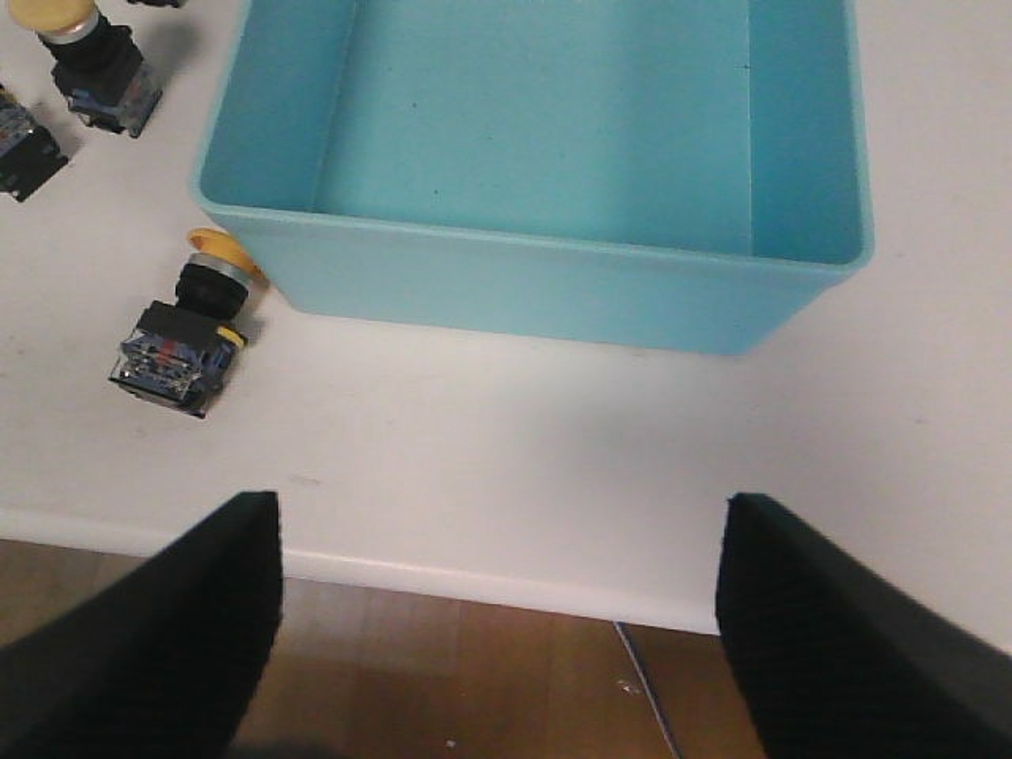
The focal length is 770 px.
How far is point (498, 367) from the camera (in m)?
0.37
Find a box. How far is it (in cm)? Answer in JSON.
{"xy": [634, 173], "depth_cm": 39.7}
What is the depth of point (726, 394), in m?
0.36
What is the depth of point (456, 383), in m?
0.36
